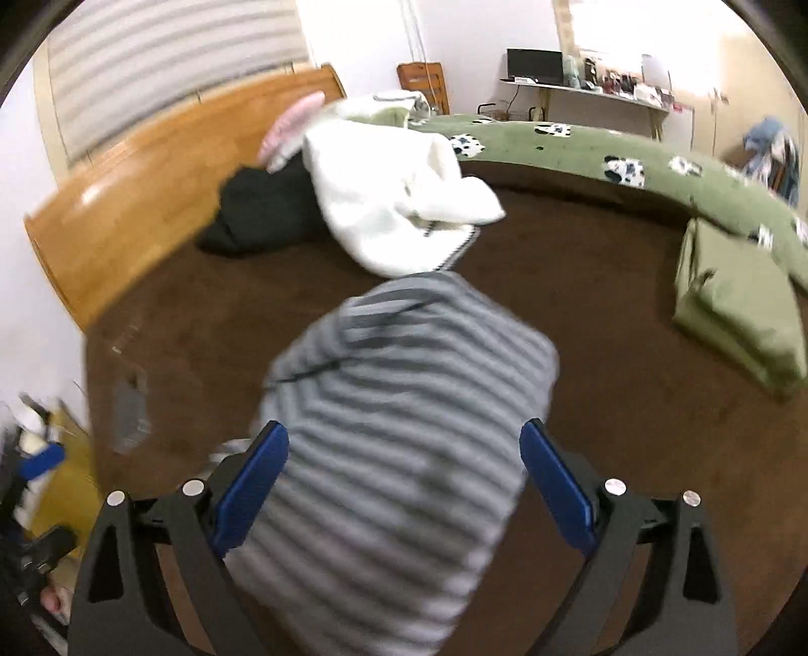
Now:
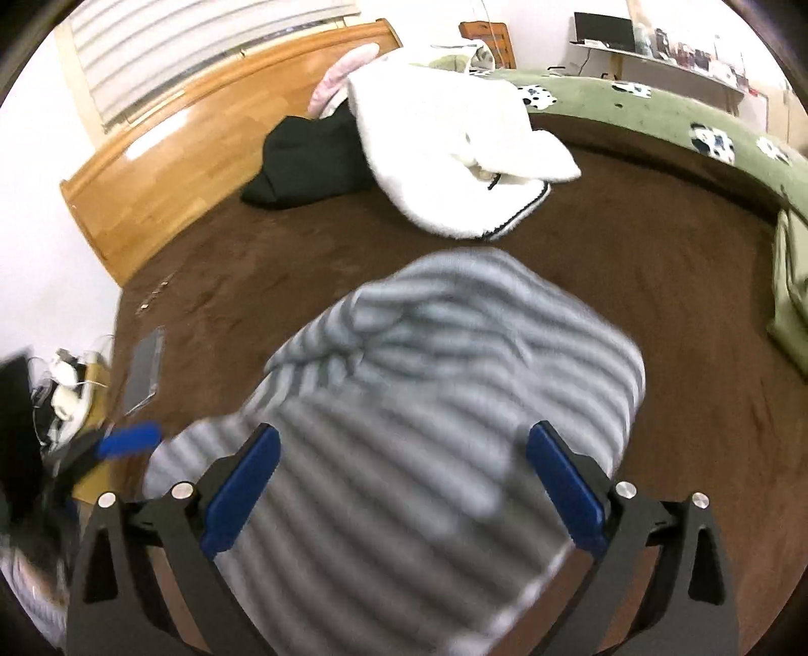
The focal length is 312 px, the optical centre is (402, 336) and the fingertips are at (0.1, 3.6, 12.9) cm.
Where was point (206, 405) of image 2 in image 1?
[205, 434]
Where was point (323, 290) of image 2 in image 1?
[296, 329]
